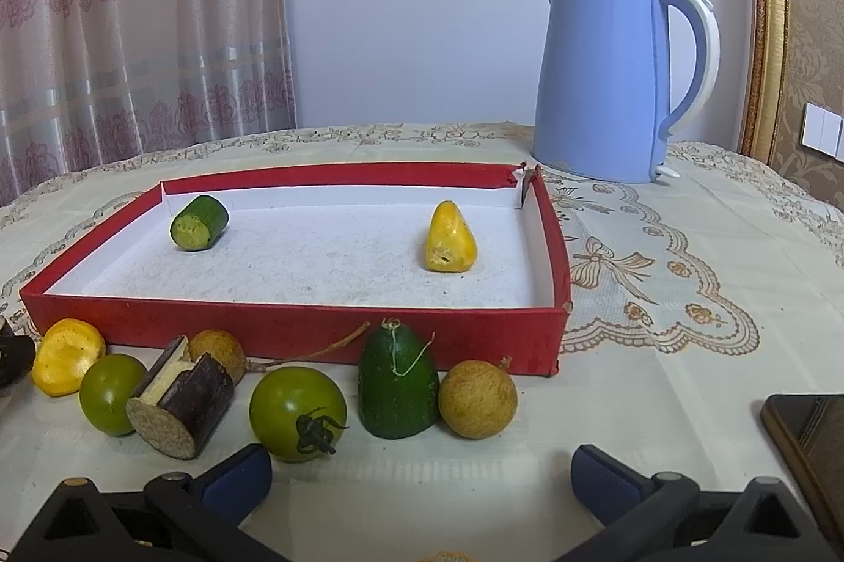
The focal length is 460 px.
quick check: the yellow fruit at (450,247) or the green tomato at (114,377) closer to cam?
A: the yellow fruit
B: the green tomato
B: the green tomato
Do you know how wide the yellow fruit at (450,247) is?
A: 11.5 cm
B: 5.4 cm
C: 2.5 cm
C: 2.5 cm
What's the physical length of the yellow fruit at (450,247)?
A: 4.1 cm
B: 18.0 cm
C: 11.0 cm
D: 6.8 cm
A: 4.1 cm
What's the camera depth reading for the tray?
A: 28.1 cm
B: 52.1 cm
C: 96.8 cm
A: 28.1 cm
